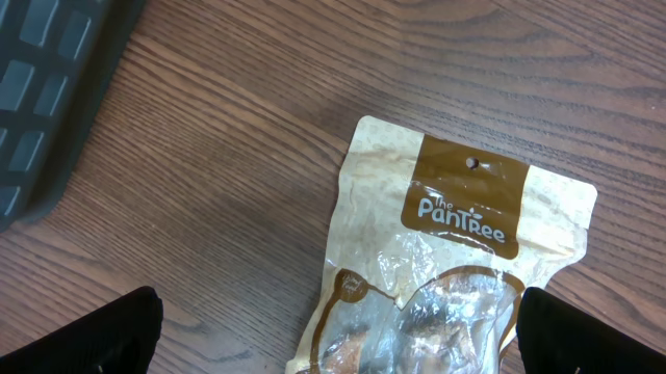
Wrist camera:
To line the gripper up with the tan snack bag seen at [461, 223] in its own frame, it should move 7.5 centimeters to the right and 3.4 centimeters down.
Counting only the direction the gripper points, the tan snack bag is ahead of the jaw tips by 9.8 centimeters.
